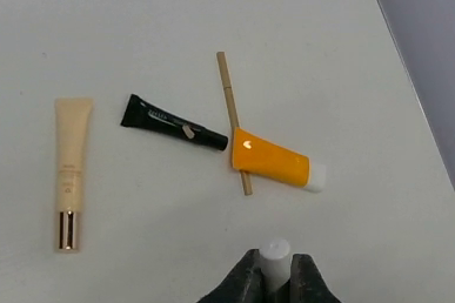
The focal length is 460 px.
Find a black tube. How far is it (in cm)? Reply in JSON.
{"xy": [173, 122], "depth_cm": 40.8}
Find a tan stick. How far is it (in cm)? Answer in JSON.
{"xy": [234, 120], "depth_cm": 46.7}
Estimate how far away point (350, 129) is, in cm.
57.5
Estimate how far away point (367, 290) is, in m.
0.54
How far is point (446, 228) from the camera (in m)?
0.66
